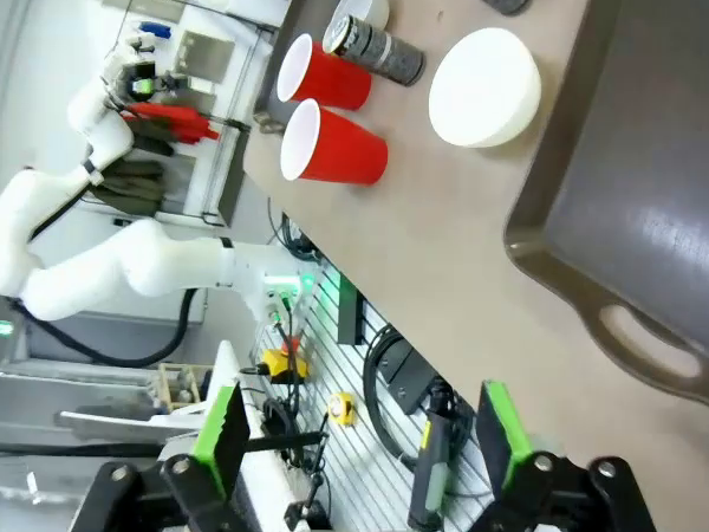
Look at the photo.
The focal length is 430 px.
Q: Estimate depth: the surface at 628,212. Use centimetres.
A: 25.9
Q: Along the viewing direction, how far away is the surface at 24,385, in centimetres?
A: 248.8
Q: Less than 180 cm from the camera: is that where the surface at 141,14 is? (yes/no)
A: No
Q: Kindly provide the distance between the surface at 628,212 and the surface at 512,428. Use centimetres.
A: 23.1
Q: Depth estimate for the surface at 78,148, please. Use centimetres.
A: 333.5
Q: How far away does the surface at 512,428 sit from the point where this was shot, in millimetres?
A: 105
